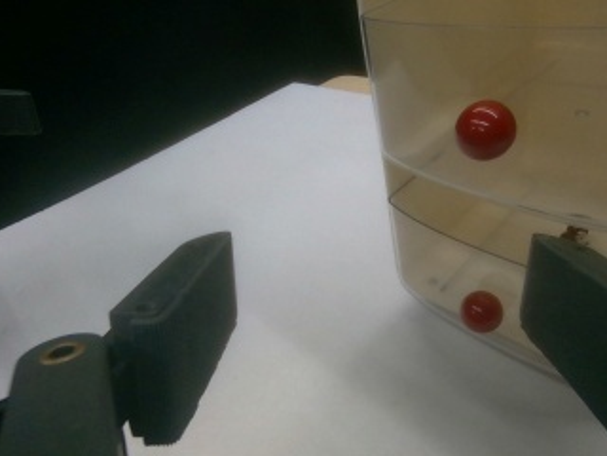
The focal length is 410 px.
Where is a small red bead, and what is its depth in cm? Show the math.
Position in the image: (482, 308)
Edges: (459, 311), (501, 311)
Size in pixels = 501 - 459 = 42 px
Actual size ≈ 1.6 cm
Distance from the camera = focal length * actual size / size in pixels = 410 * 1.6 / 42 = 15.6 cm
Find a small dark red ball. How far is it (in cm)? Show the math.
Position in the image: (484, 124)
Edges: (456, 130), (515, 130)
Size in pixels = 515 - 456 = 59 px
Actual size ≈ 1.6 cm
Distance from the camera = focal length * actual size / size in pixels = 410 * 1.6 / 59 = 11.1 cm
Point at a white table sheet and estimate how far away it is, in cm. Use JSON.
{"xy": [351, 377], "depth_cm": 22.2}
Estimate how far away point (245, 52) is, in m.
0.603
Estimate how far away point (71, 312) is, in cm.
30.6
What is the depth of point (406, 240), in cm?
21.1
